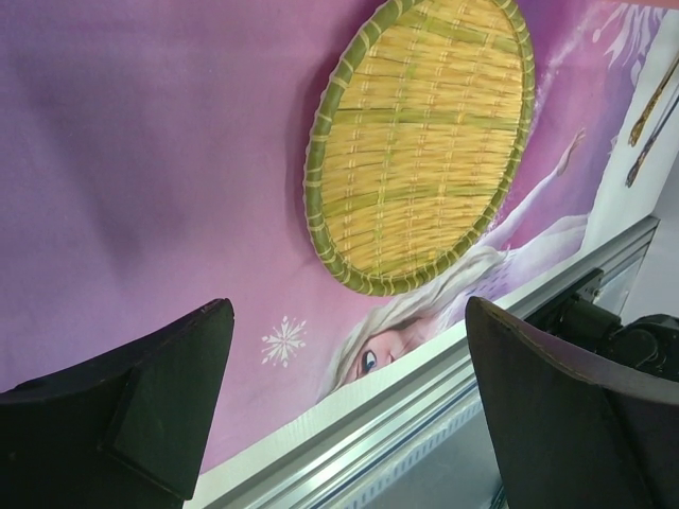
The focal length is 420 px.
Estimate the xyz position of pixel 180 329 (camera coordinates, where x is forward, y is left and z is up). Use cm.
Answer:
(11.1, 4.4, -2.0)

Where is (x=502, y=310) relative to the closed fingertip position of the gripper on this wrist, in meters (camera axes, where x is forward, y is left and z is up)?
(-0.023, -0.047, 0.002)

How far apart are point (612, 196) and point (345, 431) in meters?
0.430

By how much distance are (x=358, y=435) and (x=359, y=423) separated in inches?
0.57

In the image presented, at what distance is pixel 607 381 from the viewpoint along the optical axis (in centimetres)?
7.4

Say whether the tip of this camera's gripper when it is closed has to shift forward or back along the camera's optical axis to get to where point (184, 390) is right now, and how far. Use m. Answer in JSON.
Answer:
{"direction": "back", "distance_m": 0.043}

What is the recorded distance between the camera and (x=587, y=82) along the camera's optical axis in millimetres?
340

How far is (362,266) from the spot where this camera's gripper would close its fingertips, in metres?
0.095

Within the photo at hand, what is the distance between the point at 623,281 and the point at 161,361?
2.661 feet

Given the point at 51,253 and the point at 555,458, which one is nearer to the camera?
the point at 555,458

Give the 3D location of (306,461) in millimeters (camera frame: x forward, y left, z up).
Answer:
(330, 31, -166)

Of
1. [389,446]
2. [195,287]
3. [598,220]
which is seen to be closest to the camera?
[195,287]

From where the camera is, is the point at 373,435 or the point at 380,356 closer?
the point at 380,356

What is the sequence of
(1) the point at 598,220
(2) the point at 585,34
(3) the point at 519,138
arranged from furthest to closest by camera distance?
(1) the point at 598,220
(2) the point at 585,34
(3) the point at 519,138

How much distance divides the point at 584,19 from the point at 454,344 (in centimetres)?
29.0

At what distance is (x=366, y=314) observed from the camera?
289 mm

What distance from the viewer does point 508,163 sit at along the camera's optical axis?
0.289 m

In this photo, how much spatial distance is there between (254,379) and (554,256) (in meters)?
0.368

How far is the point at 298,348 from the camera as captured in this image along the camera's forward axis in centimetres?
25.8

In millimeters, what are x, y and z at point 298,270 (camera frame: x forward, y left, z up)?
(228, 25, -9)

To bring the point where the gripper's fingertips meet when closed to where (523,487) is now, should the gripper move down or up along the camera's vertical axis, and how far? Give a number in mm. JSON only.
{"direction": "down", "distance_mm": 37}

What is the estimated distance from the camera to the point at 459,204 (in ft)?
0.932

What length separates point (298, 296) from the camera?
0.238 metres

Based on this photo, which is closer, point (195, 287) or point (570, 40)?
point (195, 287)

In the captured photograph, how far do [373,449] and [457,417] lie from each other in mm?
142

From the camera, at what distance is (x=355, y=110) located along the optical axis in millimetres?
193

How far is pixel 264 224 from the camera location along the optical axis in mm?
200
